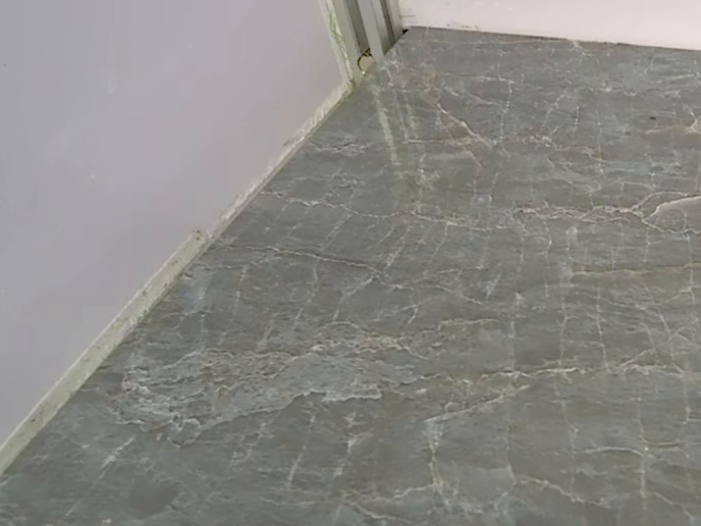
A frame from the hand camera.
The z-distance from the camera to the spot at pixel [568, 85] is 37.1 centimeters.
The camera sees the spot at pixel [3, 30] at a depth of 32.9 centimeters.
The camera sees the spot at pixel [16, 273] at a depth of 33.9 centimeters.
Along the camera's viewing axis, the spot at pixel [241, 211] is 35.6 centimeters out.
